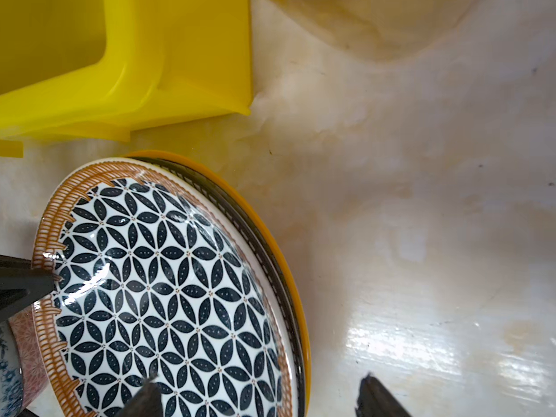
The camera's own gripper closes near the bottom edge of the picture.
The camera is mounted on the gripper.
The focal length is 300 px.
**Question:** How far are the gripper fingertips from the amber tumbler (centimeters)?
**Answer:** 15.9

